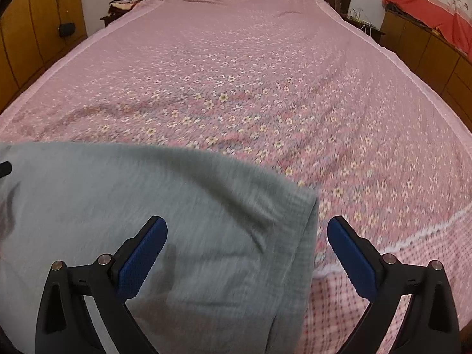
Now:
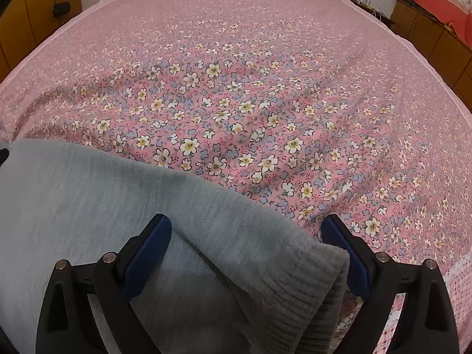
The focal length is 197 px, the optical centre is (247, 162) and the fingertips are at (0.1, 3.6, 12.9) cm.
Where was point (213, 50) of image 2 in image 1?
[221, 82]
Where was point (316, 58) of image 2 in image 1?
[296, 82]
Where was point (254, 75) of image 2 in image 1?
[250, 99]
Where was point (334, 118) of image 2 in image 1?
[306, 126]
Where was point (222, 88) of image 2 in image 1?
[230, 109]
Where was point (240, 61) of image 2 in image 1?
[240, 90]
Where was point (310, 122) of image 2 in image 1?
[289, 130]
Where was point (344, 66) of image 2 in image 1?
[317, 87]
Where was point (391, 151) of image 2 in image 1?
[351, 144]
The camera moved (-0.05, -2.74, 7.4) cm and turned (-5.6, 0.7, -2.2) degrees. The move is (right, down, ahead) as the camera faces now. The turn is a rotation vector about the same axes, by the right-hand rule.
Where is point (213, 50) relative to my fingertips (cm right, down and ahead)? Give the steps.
Match in image 1: (221, 82)
Lens distortion: too large to triangulate
Depth by eye ≈ 17.4 cm
Right of the camera ≈ -3.4 cm
Down from the camera ≈ -11.2 cm
From the fingertips = (right, down, depth) − fingertips = (-3.4, -11.2, 17.4) − (0.1, 3.6, 12.9) = (-3.5, -14.8, 4.5) cm
Between the fingers? no
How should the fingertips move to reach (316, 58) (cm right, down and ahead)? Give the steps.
Match in image 1: (296, 82)
Lens distortion: too large to triangulate
Depth by eye ≈ 18.9 cm
Right of the camera ≈ 7.7 cm
Down from the camera ≈ -11.7 cm
From the fingertips = (right, down, depth) − fingertips = (7.7, -11.7, 18.9) − (0.1, 3.6, 12.9) = (7.6, -15.3, 6.0) cm
Between the fingers? no
